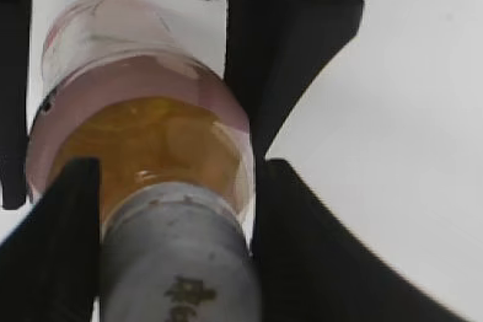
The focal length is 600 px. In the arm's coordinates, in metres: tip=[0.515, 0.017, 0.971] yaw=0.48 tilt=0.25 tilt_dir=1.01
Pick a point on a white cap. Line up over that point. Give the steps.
White cap: pixel (181, 309)
Going straight down, the gripper lands at: (180, 210)
Offset right in the picture ≈ -0.005 m
Offset up in the picture ≈ -0.004 m
Picture right, in the arm's axes = (cos(yaw), sin(yaw)) = (cos(0.48), sin(0.48)) = (0.887, 0.462)
Picture up, in the arm's axes = (-sin(yaw), cos(yaw)) = (-0.462, 0.887)
Move = offset right × picture right + offset up × picture up = -0.005 × (0.887, 0.462) + (-0.004) × (-0.462, 0.887) = (-0.003, -0.006) m
New position = tip + move = (0.515, 0.017) + (-0.003, -0.006) = (0.512, 0.011) m
Distance to move = √((-0.003)² + (-0.006)²) = 0.007 m
Lined up before moving (within 0.02 m)? 0.007 < 0.02, so yes
